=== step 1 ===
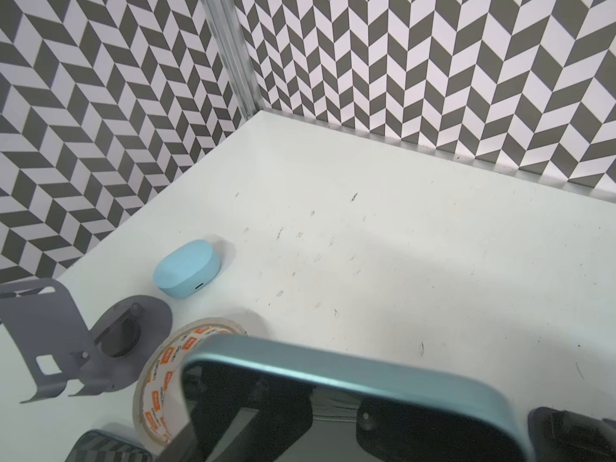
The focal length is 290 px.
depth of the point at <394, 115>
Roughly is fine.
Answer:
~37cm
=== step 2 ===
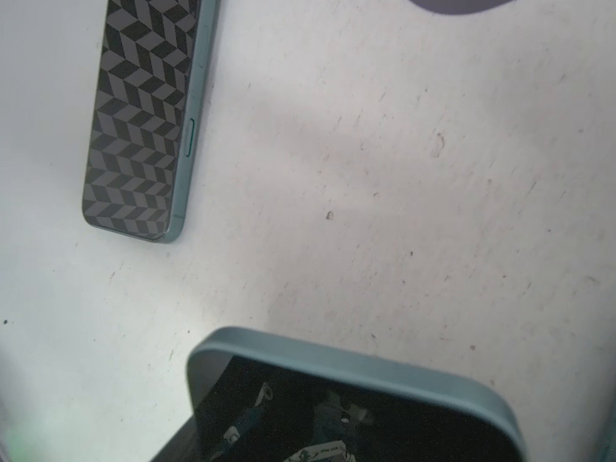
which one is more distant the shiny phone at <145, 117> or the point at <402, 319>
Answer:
The shiny phone at <145, 117>
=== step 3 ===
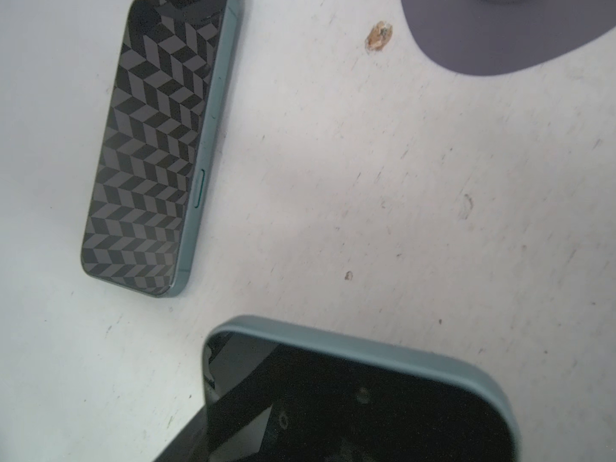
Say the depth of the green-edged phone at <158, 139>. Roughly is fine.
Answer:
~15cm
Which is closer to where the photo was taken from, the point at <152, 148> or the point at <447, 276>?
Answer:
The point at <447, 276>
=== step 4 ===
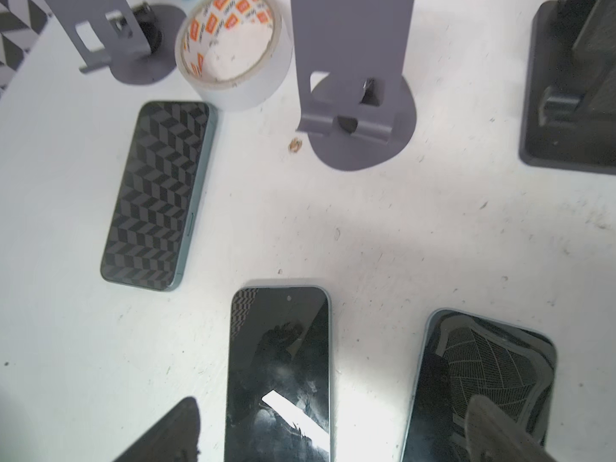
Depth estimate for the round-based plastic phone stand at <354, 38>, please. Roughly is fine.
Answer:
~14cm
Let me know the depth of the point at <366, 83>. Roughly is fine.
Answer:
~16cm
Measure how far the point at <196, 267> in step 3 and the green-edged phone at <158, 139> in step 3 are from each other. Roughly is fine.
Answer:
~6cm
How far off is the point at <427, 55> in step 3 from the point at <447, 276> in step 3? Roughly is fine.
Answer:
~8cm
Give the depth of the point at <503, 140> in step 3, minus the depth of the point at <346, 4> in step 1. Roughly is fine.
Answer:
-23cm
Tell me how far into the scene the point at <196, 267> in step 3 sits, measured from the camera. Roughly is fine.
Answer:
~14cm
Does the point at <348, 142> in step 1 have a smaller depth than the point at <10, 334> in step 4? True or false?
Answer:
False
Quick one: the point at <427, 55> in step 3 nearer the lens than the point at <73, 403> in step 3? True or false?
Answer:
True
